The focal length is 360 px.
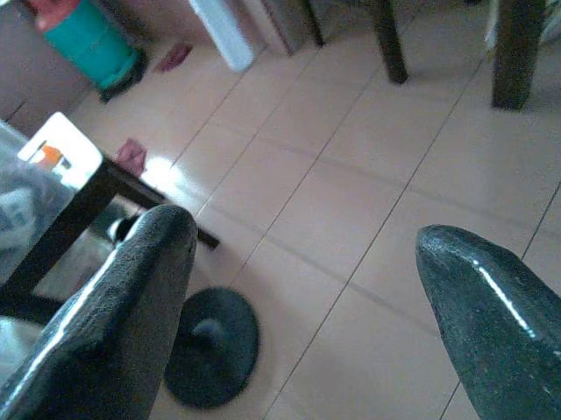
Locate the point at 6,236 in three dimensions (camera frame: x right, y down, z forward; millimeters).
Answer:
(-516, 50, 658)

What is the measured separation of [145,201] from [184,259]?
79.4cm

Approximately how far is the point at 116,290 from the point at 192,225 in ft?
0.133

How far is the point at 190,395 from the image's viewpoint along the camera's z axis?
33.60 inches

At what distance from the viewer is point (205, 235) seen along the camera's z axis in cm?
99.6

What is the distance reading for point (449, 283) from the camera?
0.270 feet

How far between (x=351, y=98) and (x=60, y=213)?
84.7 cm

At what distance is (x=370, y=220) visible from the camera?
89.6 centimetres

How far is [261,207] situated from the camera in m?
1.048

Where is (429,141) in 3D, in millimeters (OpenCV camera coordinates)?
(379, -179, 928)

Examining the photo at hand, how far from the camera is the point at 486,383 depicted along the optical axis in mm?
70

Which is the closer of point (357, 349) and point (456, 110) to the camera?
point (357, 349)

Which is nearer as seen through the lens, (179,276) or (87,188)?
(179,276)

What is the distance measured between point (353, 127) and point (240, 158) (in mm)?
383

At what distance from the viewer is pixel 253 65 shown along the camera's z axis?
4.623 ft

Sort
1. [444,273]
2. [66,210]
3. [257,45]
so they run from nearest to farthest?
[444,273]
[66,210]
[257,45]

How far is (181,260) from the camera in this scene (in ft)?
0.294

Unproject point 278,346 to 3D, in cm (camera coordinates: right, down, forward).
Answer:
(-1.5, 32.8, 84.9)

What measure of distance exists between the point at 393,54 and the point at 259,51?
0.639 m

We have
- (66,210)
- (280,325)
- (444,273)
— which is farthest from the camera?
(280,325)

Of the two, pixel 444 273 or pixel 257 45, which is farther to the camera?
pixel 257 45

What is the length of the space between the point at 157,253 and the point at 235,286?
0.914 metres

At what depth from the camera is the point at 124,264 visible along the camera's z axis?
0.067 metres
